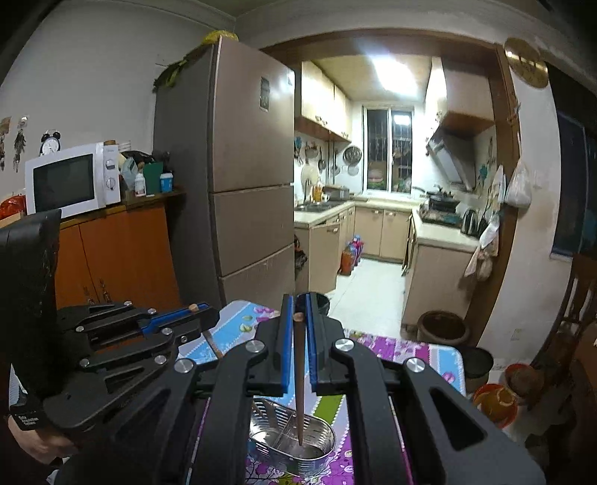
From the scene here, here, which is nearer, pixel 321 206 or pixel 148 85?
pixel 148 85

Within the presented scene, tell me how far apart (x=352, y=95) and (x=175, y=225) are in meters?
2.918

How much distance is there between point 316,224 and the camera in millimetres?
1842

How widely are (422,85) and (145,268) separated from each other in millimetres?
3051

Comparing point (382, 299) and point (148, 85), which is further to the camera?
point (382, 299)

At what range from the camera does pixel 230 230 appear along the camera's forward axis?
2.975 feet

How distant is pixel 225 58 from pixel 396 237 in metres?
2.753

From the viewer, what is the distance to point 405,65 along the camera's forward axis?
59.55 inches

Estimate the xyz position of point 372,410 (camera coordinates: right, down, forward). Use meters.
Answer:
(0.020, 0.045, 0.048)

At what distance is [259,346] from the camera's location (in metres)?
0.079

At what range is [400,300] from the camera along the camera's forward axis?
2.080 metres

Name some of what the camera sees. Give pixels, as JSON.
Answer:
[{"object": "caddy", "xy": [295, 440]}]

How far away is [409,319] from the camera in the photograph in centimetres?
158.4

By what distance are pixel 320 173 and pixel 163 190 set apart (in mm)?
2560

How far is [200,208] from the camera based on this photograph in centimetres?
87.4

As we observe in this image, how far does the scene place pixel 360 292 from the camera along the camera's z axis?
7.462 ft

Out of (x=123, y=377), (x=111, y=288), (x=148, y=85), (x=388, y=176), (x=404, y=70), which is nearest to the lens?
(x=123, y=377)

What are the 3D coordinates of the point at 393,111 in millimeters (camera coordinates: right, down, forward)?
(1402, -2031, 2789)
